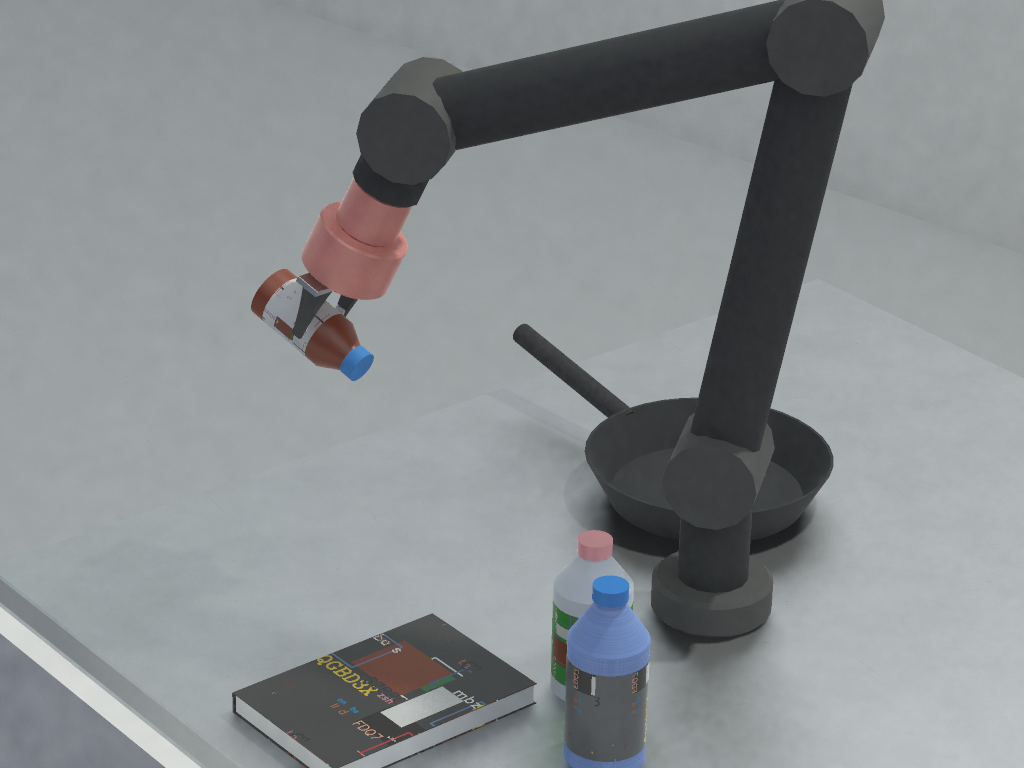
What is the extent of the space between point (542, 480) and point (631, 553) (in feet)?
0.533

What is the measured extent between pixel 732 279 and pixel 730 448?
15.3 centimetres

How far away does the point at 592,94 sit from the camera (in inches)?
100.78

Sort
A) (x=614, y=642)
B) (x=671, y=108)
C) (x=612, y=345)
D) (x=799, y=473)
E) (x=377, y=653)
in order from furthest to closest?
(x=671, y=108) > (x=612, y=345) > (x=799, y=473) > (x=377, y=653) > (x=614, y=642)

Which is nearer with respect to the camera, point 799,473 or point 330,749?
point 330,749

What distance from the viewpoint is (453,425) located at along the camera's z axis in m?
3.095

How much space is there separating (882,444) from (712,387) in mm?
467

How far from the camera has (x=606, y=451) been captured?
299.9 cm

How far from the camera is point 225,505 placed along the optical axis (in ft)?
9.637

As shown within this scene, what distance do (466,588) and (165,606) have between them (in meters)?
0.274

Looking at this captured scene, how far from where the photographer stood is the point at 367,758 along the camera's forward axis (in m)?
2.527

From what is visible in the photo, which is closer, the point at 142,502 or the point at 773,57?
the point at 773,57

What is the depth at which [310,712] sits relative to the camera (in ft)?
8.460

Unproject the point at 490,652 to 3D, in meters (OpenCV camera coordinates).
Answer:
(-0.019, 0.234, 2.669)

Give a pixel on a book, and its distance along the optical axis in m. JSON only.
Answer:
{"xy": [384, 697], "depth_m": 2.602}

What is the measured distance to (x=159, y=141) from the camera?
592.6cm

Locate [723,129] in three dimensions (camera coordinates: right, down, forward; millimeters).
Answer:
(408, -490, 5906)

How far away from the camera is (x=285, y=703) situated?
2590 millimetres
